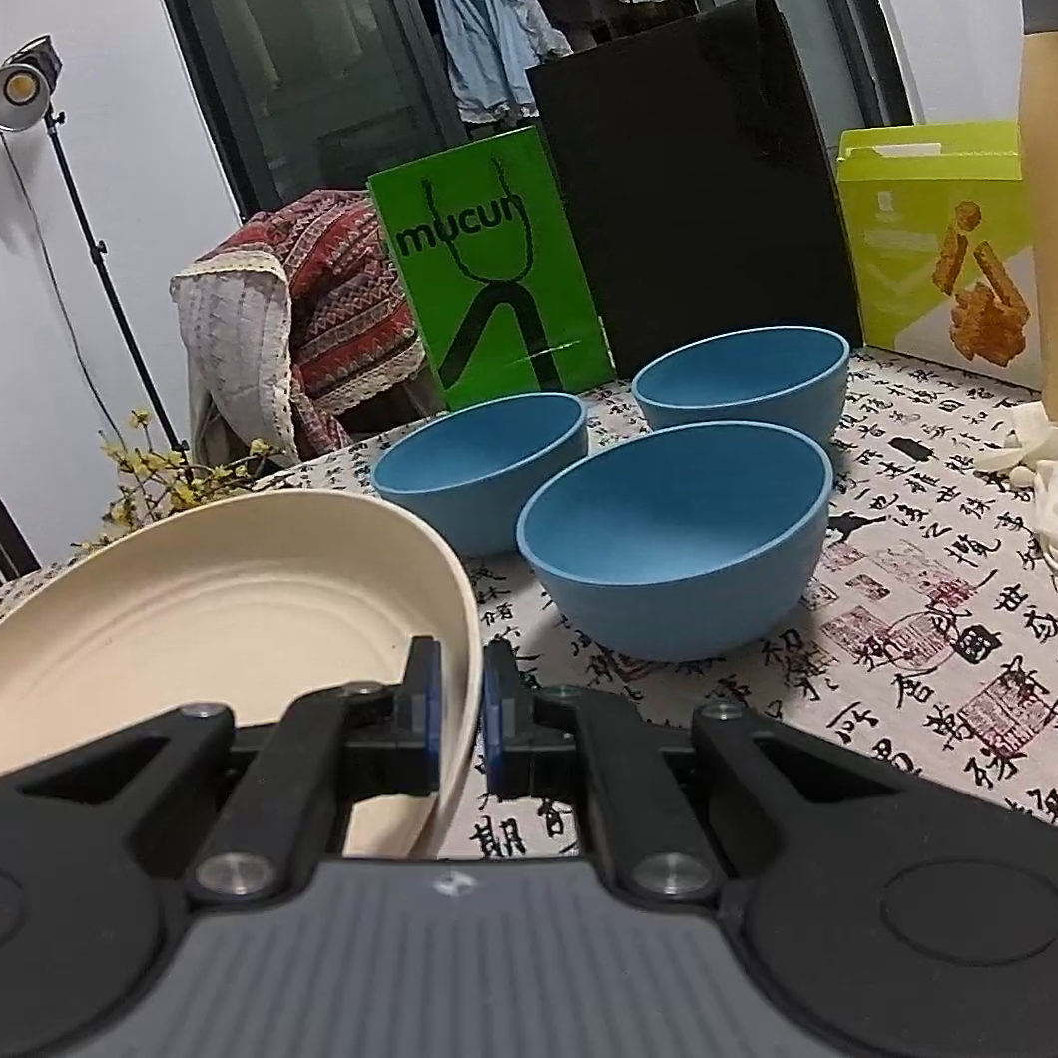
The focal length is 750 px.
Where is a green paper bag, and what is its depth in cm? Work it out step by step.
Position in the image: (474, 222)
Edges: (411, 305), (576, 250)
Apparent size = √((576 - 411)² + (305 - 250)²) = 174 px
Real size ≈ 17.2 cm
Depth = focal length · real size / apparent size = 750 · 17.2 / 174 = 74.1 cm
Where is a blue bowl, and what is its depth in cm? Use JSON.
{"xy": [680, 542], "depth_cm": 39.7}
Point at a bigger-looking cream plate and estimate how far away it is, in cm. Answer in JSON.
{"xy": [253, 600], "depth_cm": 21.3}
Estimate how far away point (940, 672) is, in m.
0.260
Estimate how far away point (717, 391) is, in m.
0.532
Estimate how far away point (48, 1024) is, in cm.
3.3
